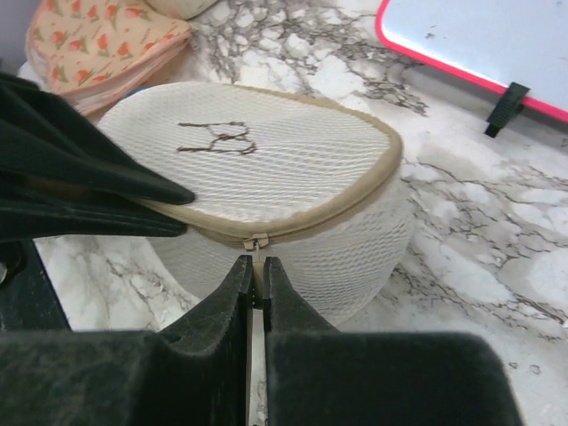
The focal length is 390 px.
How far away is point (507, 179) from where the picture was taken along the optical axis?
0.291 m

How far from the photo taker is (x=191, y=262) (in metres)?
0.165

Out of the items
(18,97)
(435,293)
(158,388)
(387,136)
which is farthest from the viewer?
(435,293)

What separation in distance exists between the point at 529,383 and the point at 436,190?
14.5 centimetres

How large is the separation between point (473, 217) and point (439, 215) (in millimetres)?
23

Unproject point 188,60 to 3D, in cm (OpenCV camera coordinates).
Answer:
(-11.6, -18.4, 46.4)

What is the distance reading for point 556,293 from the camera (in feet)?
0.829

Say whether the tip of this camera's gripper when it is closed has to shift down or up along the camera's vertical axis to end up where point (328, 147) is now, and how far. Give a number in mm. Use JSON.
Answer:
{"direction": "up", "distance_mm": 47}

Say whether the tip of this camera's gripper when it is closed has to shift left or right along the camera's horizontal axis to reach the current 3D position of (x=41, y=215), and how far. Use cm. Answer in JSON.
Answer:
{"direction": "left", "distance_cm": 6.8}

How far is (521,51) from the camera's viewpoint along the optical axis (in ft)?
0.894

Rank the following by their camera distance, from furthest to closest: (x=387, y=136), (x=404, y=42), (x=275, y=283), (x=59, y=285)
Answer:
(x=59, y=285) > (x=404, y=42) > (x=387, y=136) > (x=275, y=283)

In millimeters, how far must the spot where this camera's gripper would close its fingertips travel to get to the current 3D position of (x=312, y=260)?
22

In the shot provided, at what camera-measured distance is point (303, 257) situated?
15.2 centimetres

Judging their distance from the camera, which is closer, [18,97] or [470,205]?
[18,97]

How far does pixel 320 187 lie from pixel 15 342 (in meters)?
0.125

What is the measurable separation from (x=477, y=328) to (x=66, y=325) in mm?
366

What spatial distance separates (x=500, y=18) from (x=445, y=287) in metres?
0.198

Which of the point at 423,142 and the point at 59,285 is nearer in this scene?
the point at 423,142

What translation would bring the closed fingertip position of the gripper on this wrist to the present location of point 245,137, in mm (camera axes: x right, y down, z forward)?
(-8, -53, 23)

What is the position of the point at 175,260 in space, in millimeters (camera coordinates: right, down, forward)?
(-48, 21, 168)

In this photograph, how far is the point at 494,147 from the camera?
0.993 feet

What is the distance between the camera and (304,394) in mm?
31

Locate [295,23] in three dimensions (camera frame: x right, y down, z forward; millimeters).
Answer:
(13, -211, 429)

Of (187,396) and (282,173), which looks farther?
(282,173)

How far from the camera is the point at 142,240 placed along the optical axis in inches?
15.05

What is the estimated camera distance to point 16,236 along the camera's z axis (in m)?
0.119

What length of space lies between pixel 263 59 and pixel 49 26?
355 millimetres
